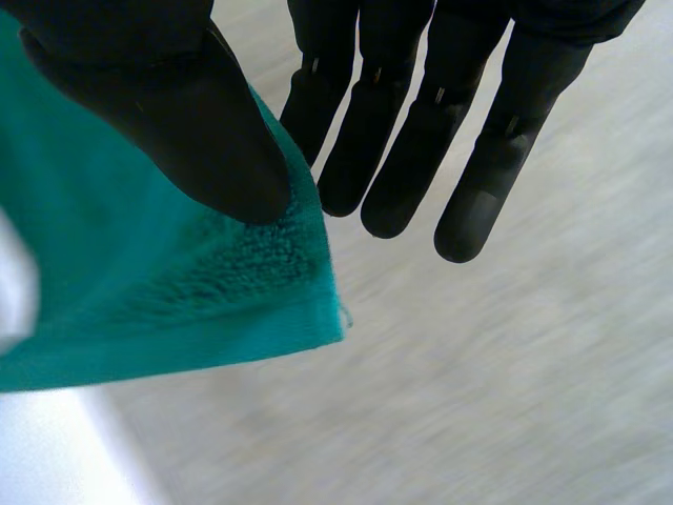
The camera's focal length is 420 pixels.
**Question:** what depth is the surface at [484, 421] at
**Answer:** Approximately 53.9 cm.

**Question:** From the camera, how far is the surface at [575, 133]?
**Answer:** Estimated at 58.5 cm.

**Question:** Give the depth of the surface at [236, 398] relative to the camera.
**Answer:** About 53.2 cm from the camera.

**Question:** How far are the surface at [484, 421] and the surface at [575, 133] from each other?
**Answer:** It comes to 42.0 cm.

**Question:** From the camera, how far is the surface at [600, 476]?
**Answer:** Its depth is about 53.6 cm.

